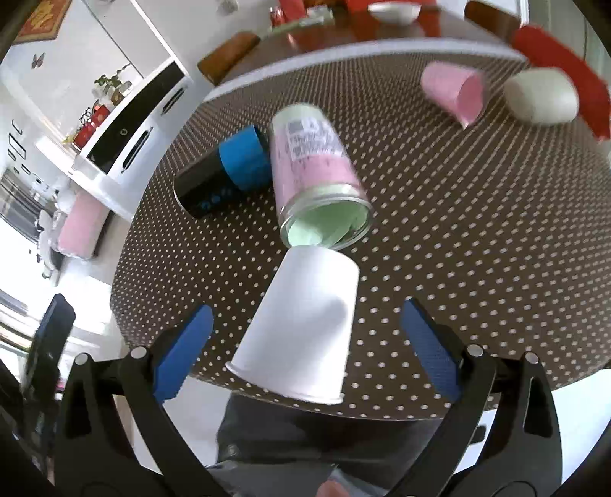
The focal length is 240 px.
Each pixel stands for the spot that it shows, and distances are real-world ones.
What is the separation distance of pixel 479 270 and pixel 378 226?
0.308ft

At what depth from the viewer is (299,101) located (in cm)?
33.2

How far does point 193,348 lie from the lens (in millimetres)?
85

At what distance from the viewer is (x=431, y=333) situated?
0.08m

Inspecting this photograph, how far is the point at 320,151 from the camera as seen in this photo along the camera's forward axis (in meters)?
0.17

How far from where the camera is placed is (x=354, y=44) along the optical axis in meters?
0.41

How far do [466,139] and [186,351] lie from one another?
0.983 feet

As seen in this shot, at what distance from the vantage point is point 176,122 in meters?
1.15

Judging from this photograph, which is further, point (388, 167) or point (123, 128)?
point (123, 128)

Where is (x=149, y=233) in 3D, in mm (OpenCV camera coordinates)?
(-245, -3, 309)

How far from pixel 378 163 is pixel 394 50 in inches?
13.47

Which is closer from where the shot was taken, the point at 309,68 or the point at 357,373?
the point at 357,373

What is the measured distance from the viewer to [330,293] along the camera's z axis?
0.13 m

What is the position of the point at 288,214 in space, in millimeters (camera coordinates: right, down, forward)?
(-12, -14, 156)

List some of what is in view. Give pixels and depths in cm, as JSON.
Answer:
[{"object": "polka-dot tablecloth", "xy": [477, 249], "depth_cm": 15.3}, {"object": "pink-and-green jar", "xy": [317, 184], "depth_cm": 15.0}]

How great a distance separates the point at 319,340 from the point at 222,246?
167 millimetres

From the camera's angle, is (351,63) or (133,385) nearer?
(133,385)

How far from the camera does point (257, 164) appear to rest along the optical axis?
0.22 meters
